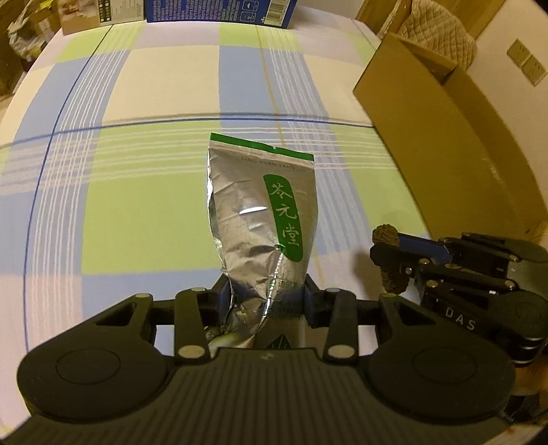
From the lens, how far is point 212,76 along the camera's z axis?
1.014 feet

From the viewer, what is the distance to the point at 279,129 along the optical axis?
0.297m

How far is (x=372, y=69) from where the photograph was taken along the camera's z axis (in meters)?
0.310

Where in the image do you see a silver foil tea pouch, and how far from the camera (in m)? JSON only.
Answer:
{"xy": [262, 211], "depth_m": 0.140}

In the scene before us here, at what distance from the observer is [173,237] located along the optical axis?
21.6 centimetres

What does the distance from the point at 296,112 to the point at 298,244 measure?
0.774 ft

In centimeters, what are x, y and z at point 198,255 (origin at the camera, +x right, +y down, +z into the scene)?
(-5.9, 3.4, 21.5)

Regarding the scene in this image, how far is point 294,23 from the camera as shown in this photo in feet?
1.432

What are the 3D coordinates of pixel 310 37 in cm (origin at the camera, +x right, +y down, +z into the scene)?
(9.0, -36.8, 42.4)

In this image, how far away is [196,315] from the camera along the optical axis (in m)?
0.081

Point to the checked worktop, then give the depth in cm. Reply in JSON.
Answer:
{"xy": [137, 191], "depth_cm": 22.4}

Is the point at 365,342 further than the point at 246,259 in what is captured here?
Yes

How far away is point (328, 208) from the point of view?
0.266 meters

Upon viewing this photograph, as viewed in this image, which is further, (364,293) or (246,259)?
(364,293)

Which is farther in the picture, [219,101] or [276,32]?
[276,32]

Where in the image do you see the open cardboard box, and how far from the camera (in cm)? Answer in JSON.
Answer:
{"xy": [446, 144], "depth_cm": 23.3}

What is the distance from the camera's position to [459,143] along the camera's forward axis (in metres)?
0.214

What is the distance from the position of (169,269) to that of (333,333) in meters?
0.169

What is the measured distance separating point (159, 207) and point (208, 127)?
111mm

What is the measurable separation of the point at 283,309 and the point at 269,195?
0.212ft
